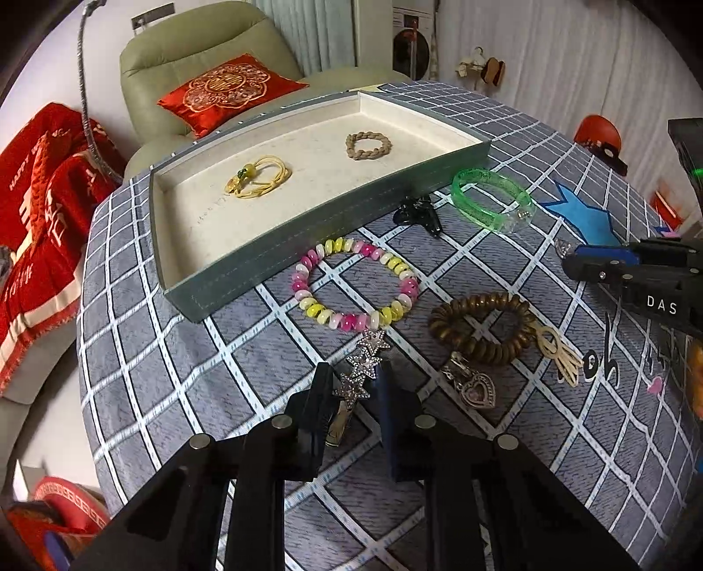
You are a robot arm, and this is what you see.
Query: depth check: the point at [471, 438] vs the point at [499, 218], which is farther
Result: The point at [499, 218]
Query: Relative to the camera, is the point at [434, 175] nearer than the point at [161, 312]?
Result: Nope
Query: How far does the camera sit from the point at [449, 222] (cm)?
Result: Approximately 18.8 cm
